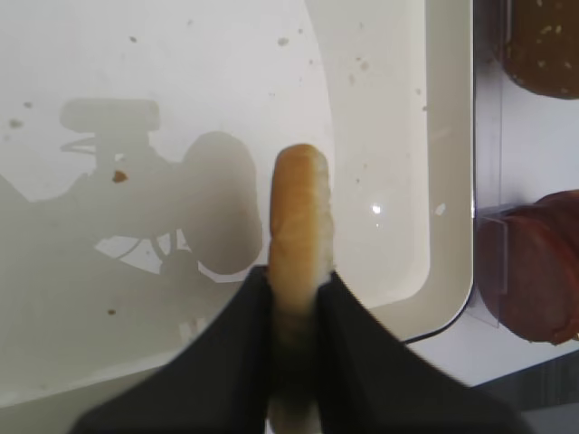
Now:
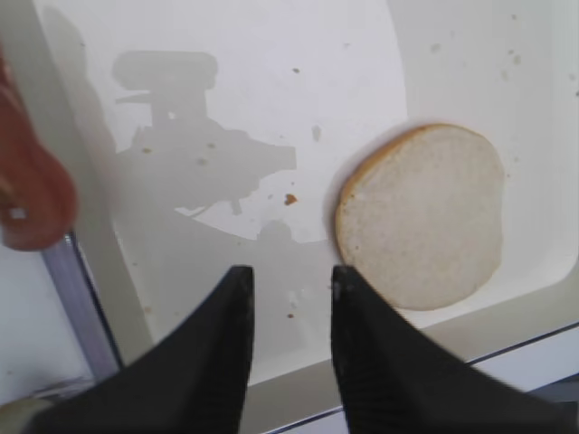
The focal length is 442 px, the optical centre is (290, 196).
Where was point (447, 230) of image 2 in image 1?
hidden
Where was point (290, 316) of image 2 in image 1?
[114, 311]
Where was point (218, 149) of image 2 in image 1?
[34, 111]
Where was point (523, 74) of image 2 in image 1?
[368, 81]
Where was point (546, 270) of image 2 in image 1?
[397, 282]
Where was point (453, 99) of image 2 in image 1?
[299, 96]
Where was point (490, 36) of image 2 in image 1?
[336, 40]
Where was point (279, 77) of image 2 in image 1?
[110, 43]
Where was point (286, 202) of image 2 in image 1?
[114, 180]
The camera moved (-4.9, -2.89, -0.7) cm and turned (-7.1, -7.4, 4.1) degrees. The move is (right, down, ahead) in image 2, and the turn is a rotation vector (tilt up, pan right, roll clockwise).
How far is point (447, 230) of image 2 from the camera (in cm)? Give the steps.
Match in image 1: hidden, so can't triangulate
Depth ≈ 22.6 cm
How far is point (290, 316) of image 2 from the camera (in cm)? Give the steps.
Match in image 1: (114, 311)
Lens distortion: small
With the camera's turn undone = (114, 311) rotated by (7.1, 7.4, -4.1) degrees = (187, 260)
Shift in x = 187 - 290 = -103 px
Pixels from centre = 187 - 290 = -103 px
Depth = (focal length · move right - pixels from centre · move ahead) / shift = (442 · (-4.9) - (-103) · (-0.7)) / (-103) = (-2165.8 - 72.1) / (-103) = -2237.9 / (-103) = 21.7 cm
